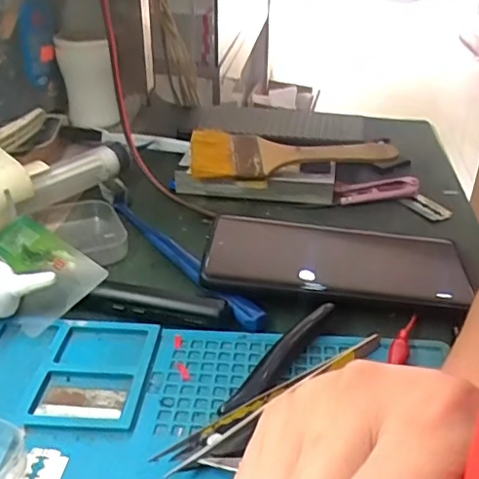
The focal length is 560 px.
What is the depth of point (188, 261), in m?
0.357
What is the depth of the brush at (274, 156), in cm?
43.8
